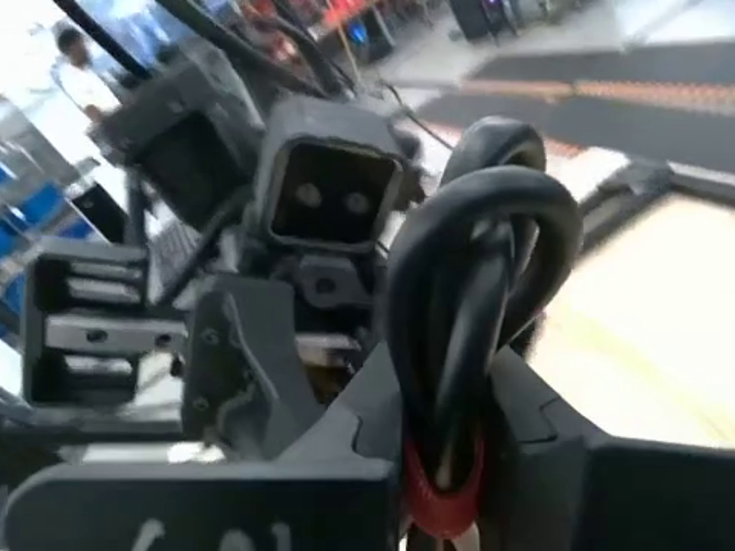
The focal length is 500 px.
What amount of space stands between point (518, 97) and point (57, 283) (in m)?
3.38

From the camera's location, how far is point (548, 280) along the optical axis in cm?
8.6

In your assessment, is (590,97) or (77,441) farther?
(590,97)

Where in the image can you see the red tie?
[444, 505]

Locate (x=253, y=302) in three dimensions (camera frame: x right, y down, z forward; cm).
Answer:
(-3.8, 0.9, 16.2)

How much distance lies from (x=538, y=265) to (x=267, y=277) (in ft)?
0.43

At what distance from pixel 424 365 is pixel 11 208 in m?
4.84

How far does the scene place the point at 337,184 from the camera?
186 millimetres

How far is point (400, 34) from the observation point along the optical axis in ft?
16.69

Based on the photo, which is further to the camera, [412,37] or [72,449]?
[412,37]

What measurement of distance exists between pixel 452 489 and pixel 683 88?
2.73 metres

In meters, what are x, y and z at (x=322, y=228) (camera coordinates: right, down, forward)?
(-0.018, -0.019, 0.198)

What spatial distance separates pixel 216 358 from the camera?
0.17m

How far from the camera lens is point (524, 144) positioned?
0.08 m

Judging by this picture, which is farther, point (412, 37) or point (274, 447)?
point (412, 37)

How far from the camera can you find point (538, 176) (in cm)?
7.3

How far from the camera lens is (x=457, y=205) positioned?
0.07m

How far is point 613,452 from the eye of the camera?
0.04 meters
